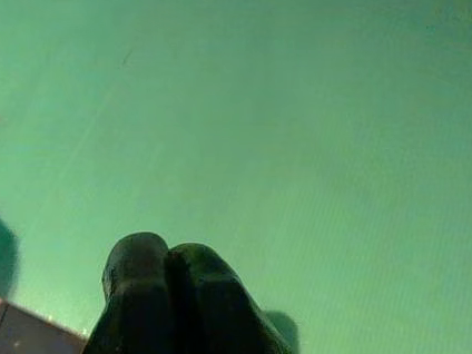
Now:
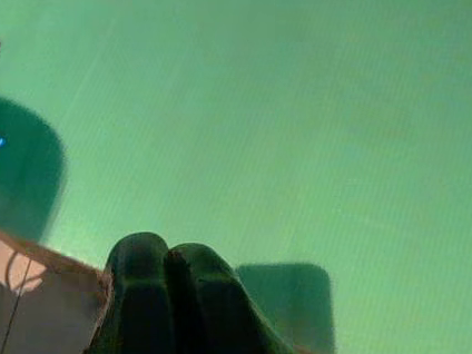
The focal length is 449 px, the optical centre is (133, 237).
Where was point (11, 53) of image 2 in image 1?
[6, 125]
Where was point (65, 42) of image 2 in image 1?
[56, 118]
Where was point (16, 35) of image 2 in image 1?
[12, 108]
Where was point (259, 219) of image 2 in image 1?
hidden
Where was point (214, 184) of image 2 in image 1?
hidden
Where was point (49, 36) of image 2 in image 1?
[42, 111]
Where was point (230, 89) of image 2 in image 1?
[204, 171]
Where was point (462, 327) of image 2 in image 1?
out of view
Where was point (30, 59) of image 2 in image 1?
[24, 131]
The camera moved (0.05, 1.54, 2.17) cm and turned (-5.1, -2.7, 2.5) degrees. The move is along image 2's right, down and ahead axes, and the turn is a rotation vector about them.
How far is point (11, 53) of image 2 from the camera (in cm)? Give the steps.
Same point in image 1: (6, 125)
Lens distortion: small
With the camera's turn undone = (6, 125) rotated by (5.1, 2.7, -2.5) degrees = (20, 89)
Disparity in y = 89 - 53 = 36 px
Pixels from centre = 89 - 237 = -148 px
Depth = (focal length * move down - pixels from centre * move ahead) / disparity = (449 * 1.54 - (-148) * 2.17) / 36 = (691.46 - (-321.16)) / 36 = 1012.62 / 36 = 28.1 cm
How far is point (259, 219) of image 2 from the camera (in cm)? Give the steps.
Same point in image 1: hidden, so can't triangulate
Depth: about 22.6 cm
